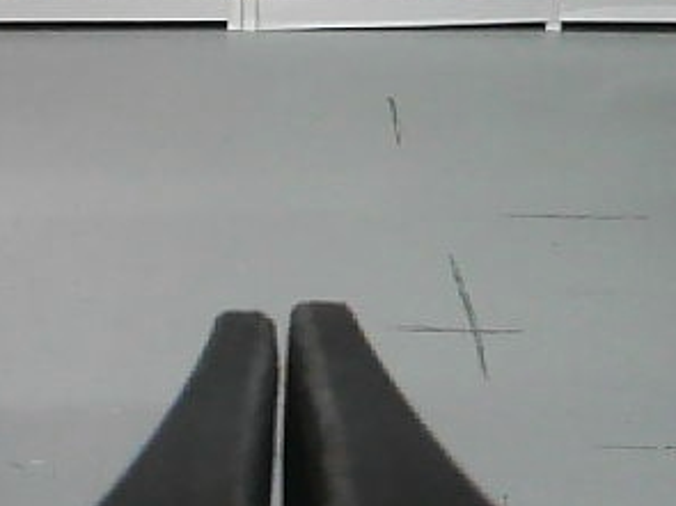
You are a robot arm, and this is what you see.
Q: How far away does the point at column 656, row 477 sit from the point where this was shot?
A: 1.60 m.
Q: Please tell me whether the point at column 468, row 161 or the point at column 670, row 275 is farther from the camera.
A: The point at column 468, row 161.
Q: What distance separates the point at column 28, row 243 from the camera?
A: 2.08 m.
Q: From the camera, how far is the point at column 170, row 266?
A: 2.02 m.
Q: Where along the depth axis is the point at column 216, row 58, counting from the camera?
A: 3.00 m.
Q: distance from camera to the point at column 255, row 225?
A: 2.17 m.
